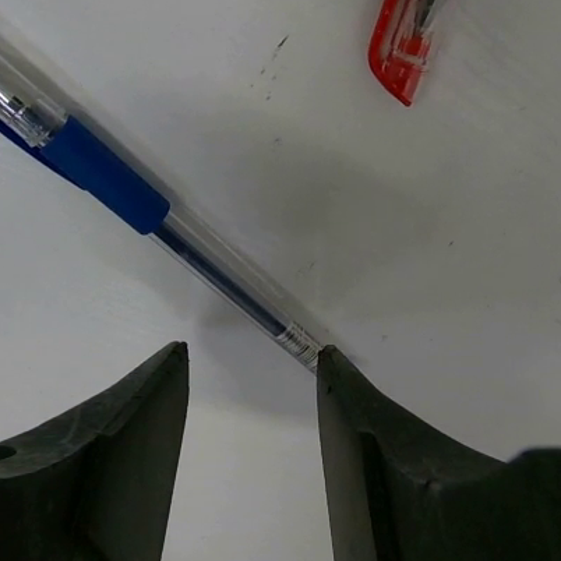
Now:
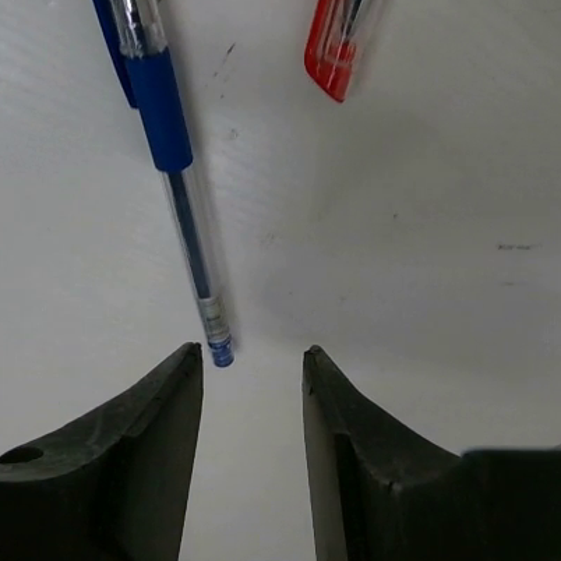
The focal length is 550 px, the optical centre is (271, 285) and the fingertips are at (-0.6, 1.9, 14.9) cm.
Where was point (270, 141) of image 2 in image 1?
[319, 153]
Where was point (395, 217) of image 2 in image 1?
[451, 244]
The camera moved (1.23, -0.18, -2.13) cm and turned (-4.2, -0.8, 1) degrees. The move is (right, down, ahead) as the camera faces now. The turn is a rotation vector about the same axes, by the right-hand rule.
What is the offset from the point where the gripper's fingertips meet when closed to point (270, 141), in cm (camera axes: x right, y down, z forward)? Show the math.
Same point in image 1: (319, 153)
Lens distortion: small
Without the rotation = (319, 153) rotated by (4.2, 0.8, -1) degrees = (325, 108)
Shift in x = 325 - 270 = 55 px
Pixels from centre = 325 - 271 = 54 px
Depth = (focal length * move right - pixels from centre * move ahead) / shift = (550 * 1.23 - 54 * (-2.13)) / 55 = (676.5 - (-115.02)) / 55 = 791.52 / 55 = 14.4 cm
Right of the camera = (x - centre x) * depth / focal length = (270 - 271) * 14.4 / 550 = 0.0 cm
Down from the camera = (y - centre y) * depth / focal length = (141 - 285) * 14.4 / 550 = -3.8 cm
From the fingertips = (right, down, depth) - fingertips = (0.0, -3.8, 14.4) - (-0.6, 1.9, 14.9) = (0.6, -5.7, -0.5) cm
If I closed now, would that point be between the fingertips? no
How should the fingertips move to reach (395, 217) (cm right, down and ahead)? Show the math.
Same point in image 1: (451, 244)
Lens distortion: small
Without the rotation = (451, 244) rotated by (4.2, 0.8, -1) degrees = (460, 200)
Shift in x = 460 - 395 = 65 px
Pixels from centre = 460 - 271 = 189 px
Depth = (focal length * move right - pixels from centre * move ahead) / shift = (550 * 1.23 - 189 * (-2.13)) / 65 = (676.5 - (-402.57)) / 65 = 1079.07 / 65 = 16.6 cm
Right of the camera = (x - centre x) * depth / focal length = (395 - 271) * 16.6 / 550 = 3.7 cm
Down from the camera = (y - centre y) * depth / focal length = (217 - 285) * 16.6 / 550 = -2.1 cm
From the fingertips = (right, down, depth) - fingertips = (3.7, -2.1, 16.6) - (-0.6, 1.9, 14.9) = (4.3, -4.0, 1.7) cm
If I closed now, would that point be between the fingertips? no
